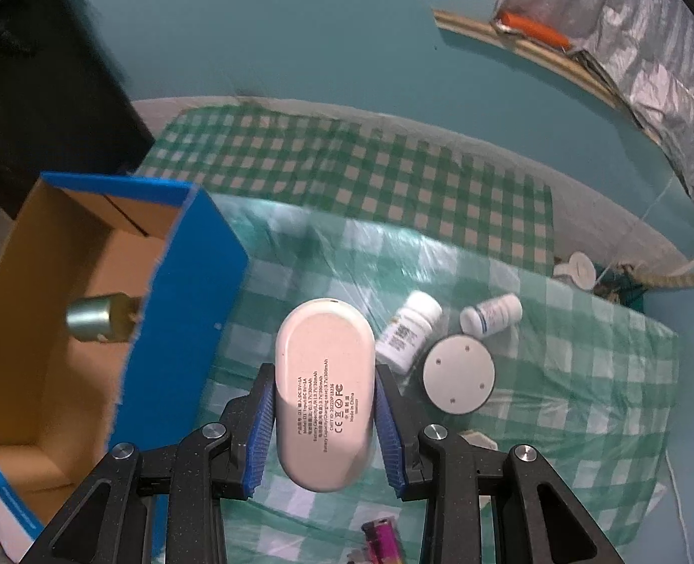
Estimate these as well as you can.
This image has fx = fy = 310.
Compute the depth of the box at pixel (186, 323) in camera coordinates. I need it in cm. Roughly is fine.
The camera is 18 cm from the box at pixel (186, 323).
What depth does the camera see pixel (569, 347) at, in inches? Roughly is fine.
The depth is 9 in.
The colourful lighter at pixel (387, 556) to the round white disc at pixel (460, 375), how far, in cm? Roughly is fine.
Best guess: 16 cm.
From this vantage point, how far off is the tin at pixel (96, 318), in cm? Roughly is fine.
It's about 20 cm away.
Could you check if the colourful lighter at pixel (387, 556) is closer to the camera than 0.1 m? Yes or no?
no
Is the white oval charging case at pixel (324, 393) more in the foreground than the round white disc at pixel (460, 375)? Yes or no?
yes
